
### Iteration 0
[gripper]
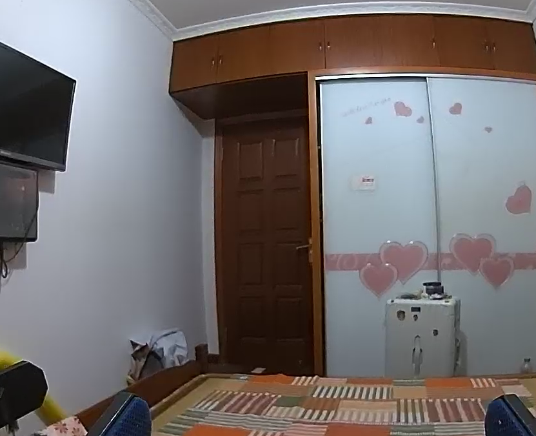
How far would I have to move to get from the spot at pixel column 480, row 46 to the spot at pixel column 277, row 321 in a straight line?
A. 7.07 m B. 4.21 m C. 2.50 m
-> C.
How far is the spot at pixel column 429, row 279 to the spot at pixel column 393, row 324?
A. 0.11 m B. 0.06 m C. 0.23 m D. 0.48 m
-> D.
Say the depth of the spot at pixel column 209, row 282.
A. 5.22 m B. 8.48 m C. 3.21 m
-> C.

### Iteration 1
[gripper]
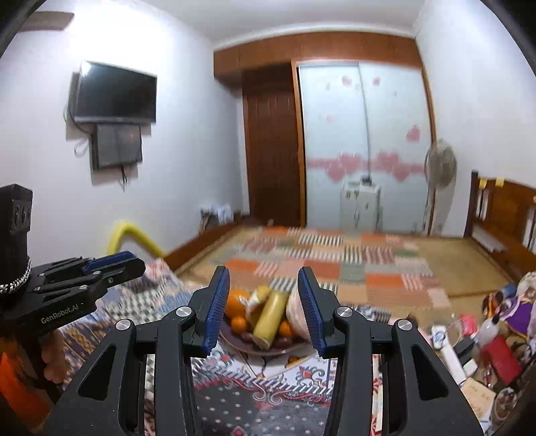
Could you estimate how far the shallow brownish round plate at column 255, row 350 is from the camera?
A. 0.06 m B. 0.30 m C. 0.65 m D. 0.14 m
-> B.
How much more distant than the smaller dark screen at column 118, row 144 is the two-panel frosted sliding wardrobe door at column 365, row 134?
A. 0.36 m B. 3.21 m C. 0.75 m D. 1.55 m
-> C.
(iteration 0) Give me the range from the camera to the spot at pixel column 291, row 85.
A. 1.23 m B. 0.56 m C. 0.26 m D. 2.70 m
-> D.
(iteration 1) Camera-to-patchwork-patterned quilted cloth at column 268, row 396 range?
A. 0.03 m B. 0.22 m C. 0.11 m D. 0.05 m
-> B.
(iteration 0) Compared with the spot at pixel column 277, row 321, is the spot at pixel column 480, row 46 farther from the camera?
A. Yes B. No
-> B.
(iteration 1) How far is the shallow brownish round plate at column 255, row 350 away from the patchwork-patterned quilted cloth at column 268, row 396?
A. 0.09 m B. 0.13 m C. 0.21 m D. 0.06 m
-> A.
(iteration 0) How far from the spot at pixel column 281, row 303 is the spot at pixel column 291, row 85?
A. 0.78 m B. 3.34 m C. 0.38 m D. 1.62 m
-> D.
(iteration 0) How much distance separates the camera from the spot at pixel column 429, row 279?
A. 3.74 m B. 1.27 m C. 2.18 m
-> C.
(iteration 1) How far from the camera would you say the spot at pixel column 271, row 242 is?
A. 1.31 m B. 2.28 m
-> A.
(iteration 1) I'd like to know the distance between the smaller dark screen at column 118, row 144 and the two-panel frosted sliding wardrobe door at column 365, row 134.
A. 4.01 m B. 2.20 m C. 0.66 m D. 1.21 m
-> B.
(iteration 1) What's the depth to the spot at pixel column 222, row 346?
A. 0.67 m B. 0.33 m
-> B.
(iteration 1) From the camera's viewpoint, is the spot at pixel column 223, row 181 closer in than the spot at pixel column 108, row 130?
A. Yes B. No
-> B.
